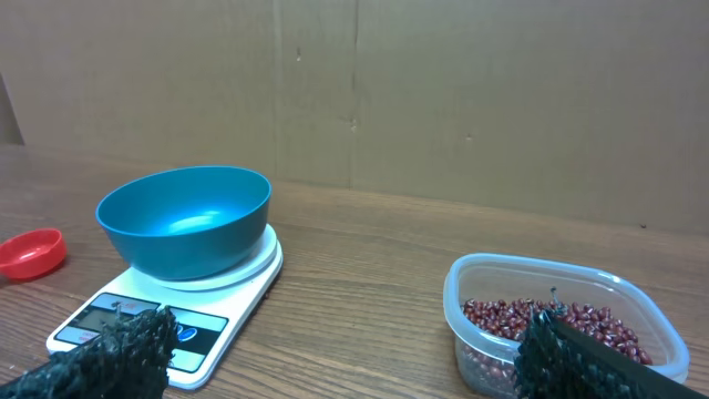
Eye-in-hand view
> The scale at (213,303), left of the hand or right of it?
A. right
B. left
B.
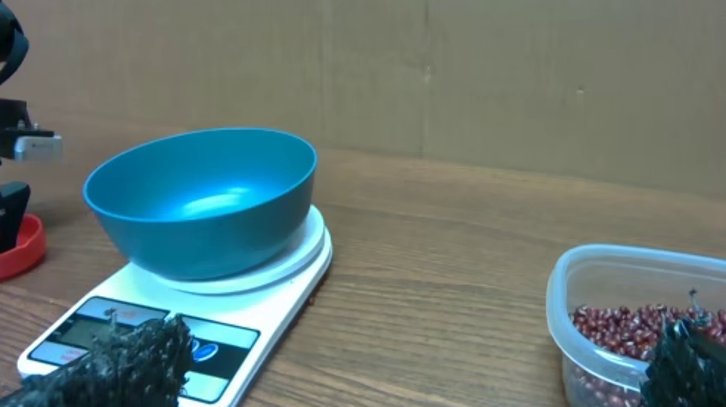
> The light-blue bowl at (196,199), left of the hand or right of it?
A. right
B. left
B.
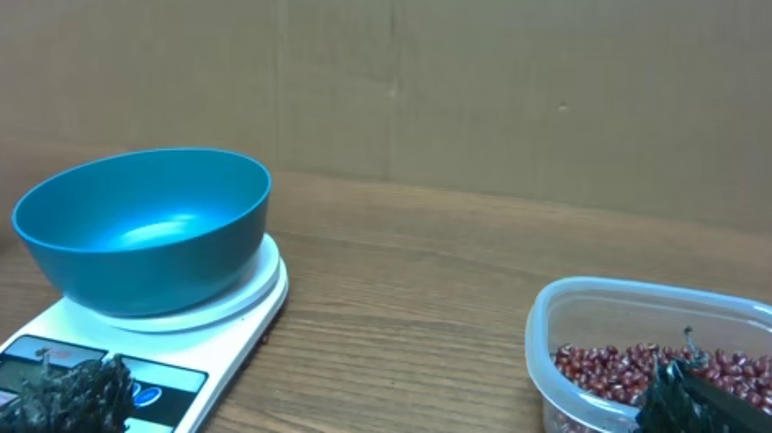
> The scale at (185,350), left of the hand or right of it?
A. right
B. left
B.
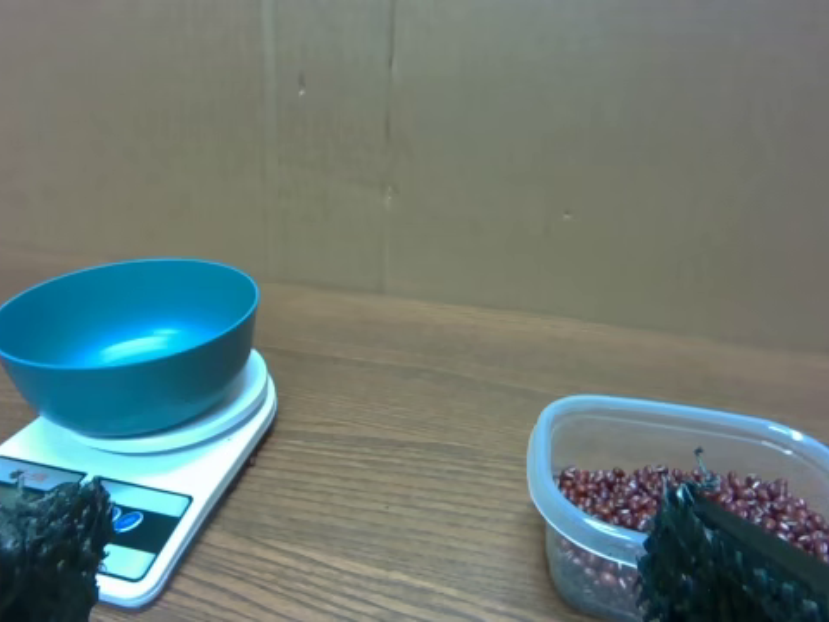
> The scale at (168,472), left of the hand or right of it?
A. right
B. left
B.
